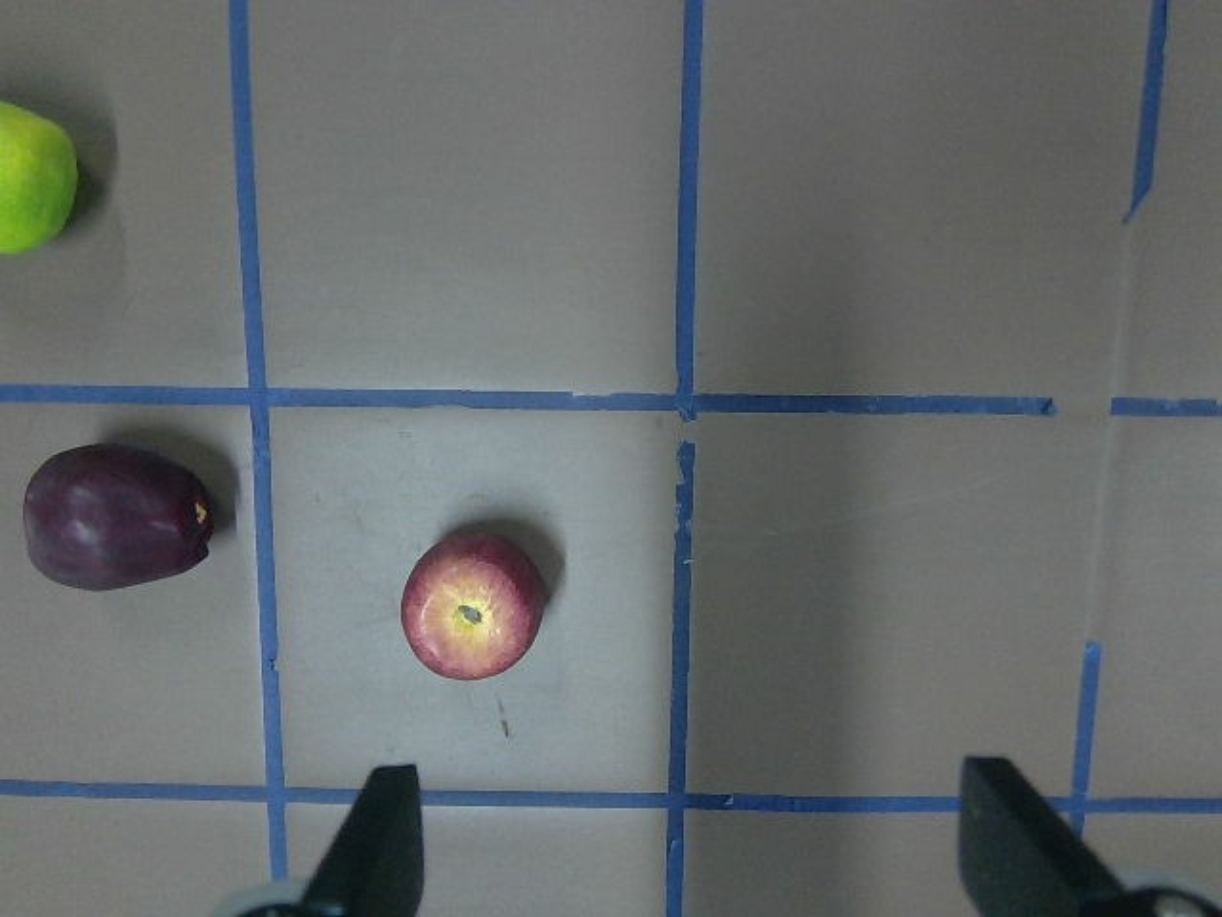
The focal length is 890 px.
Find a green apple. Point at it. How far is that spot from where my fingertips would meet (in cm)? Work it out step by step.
Where the fingertips would meet: at (684, 779), depth ≈ 16.0 cm
Green apple: at (29, 176), depth ≈ 42.3 cm
Ahead = object depth − fingertip depth = 42.3 − 16.0 = 26.3 cm
Right of the fingertips ≈ -29.4 cm
Down from the fingertips ≈ -19.5 cm
Distance = √(ahead² + right² + down²) = √(26.3² + (-29.4)² + (-19.5)²) = 44.0 cm
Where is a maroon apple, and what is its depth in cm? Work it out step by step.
Location: (472, 606)
Edges: (473, 533), (473, 679)
Size in the image = 679 − 533 = 146 px
Actual size ≈ 7.5 cm
Depth = focal length × actual size ÷ size in the image = 890 × 7.5 ÷ 146 = 45.7 cm
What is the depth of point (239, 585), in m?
0.514
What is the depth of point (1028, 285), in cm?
48.1
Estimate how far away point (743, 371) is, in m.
0.491
